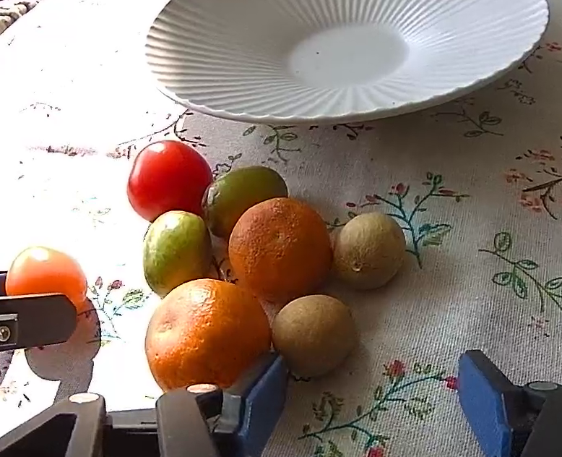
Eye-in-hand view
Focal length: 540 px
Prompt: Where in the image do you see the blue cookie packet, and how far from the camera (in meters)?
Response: I can't spot any blue cookie packet.

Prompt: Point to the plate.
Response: [230, 36]

